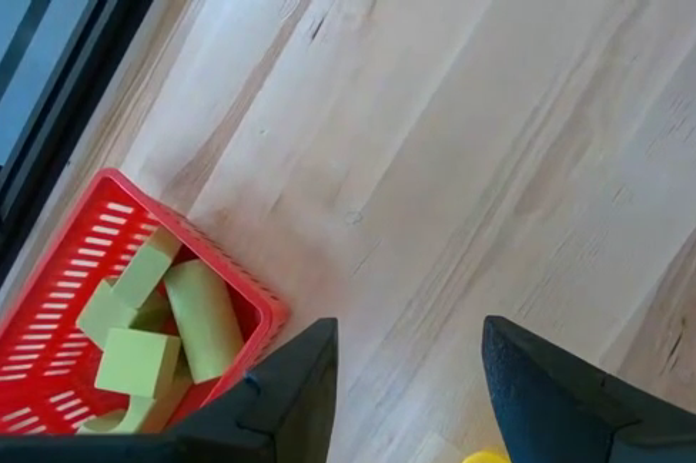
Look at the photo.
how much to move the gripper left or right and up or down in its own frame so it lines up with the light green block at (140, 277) 12.3 centimetres left and 2.8 centimetres down
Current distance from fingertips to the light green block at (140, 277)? 16.7 centimetres
